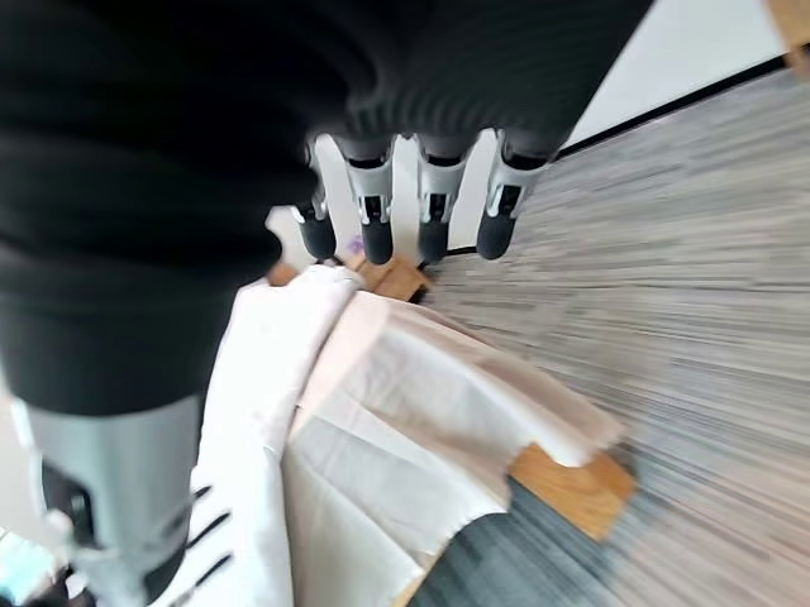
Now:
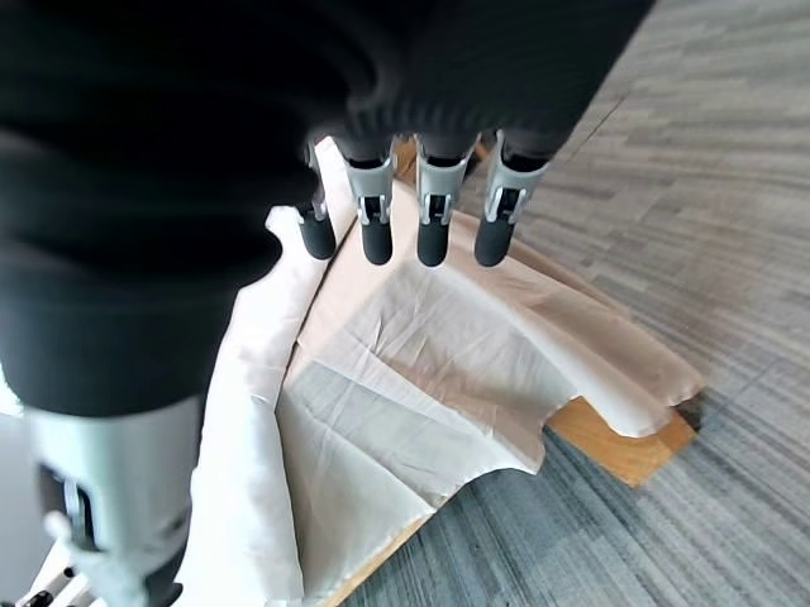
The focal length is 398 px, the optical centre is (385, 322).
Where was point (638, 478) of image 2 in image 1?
[600, 530]
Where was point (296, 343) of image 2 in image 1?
[298, 406]
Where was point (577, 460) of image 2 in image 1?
[547, 528]
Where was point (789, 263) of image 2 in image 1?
[668, 339]
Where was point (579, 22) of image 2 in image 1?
on the gripper
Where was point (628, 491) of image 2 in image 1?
[595, 546]
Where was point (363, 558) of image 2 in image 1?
out of view
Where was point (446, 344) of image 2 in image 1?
[418, 398]
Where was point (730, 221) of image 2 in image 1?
[621, 316]
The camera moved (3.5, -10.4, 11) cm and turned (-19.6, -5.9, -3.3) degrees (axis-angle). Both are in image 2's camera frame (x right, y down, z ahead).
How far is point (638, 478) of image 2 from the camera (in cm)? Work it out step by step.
Same point in image 1: (600, 530)
Lens distortion: small
With the camera's turn undone = (600, 530) rotated by (19.6, 5.9, 3.3) degrees = (619, 397)
Parallax in y = 397 - 478 = -81 px
Pixels from centre = 397 - 322 = 75 px
Depth = (focal length * move down - pixels from centre * move ahead) / parallax = (398 * (-10.4) - 75 * 11) / (-81) = (-4139.2 - 825) / (-81) = -4964.2 / (-81) = 61.3 cm
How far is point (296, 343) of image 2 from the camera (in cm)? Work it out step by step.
Same point in image 1: (298, 406)
Lens distortion: small
With the camera's turn undone = (298, 406) rotated by (19.6, 5.9, 3.3) degrees = (341, 264)
Parallax in y = 264 - 343 = -79 px
Pixels from centre = 264 - 322 = -58 px
Depth = (focal length * move down - pixels from centre * move ahead) / parallax = (398 * (-10.4) - (-58) * 11) / (-79) = (-4139.2 - (-638)) / (-79) = -3501.2 / (-79) = 44.3 cm
